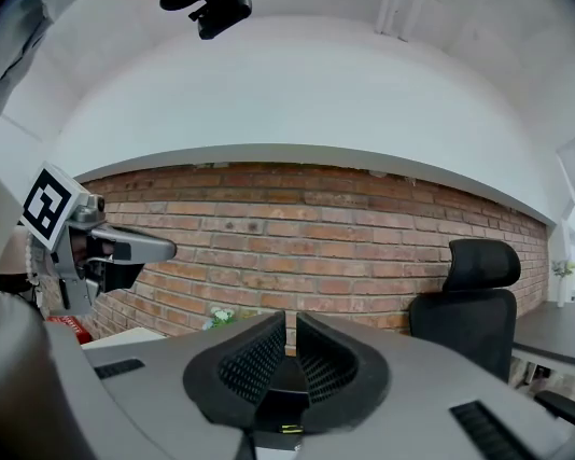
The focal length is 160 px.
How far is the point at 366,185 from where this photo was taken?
0.57 metres

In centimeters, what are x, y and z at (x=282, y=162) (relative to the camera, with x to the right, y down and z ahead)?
(-1.9, -26.3, 60.1)

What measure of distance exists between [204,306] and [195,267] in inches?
5.63

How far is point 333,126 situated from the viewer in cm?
46.1

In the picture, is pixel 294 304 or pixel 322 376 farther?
pixel 294 304

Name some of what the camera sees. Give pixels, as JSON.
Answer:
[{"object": "box", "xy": [283, 379]}]

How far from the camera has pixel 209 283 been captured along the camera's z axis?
1.729ft

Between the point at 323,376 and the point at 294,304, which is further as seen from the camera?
the point at 294,304

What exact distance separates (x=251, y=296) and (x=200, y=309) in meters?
0.20

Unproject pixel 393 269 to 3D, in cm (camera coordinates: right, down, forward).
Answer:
(37.4, 14.1, 50.4)

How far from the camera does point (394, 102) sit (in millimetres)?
484

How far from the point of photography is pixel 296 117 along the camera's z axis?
0.47 meters

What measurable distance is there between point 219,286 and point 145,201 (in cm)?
53.9

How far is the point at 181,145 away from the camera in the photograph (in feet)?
1.57

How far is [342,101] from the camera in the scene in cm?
48.5

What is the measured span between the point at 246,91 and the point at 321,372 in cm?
79.6

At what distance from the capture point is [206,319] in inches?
19.71
